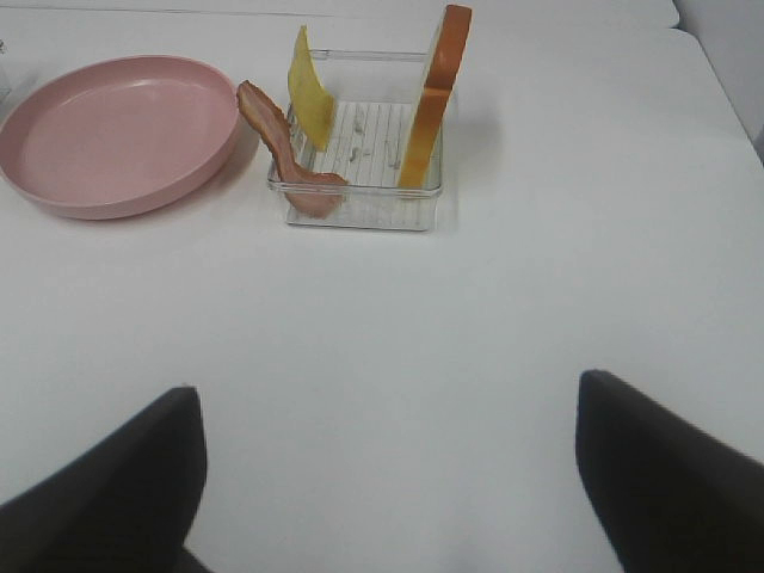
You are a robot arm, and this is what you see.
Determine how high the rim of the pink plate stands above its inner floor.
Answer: Around 2.4 centimetres
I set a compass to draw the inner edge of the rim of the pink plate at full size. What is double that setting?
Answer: Around 19.7 centimetres
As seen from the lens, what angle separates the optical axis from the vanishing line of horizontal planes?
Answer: Around 52°
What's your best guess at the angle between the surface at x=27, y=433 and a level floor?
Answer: Around 0°
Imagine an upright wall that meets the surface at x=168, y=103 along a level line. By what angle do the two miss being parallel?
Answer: Around 86°
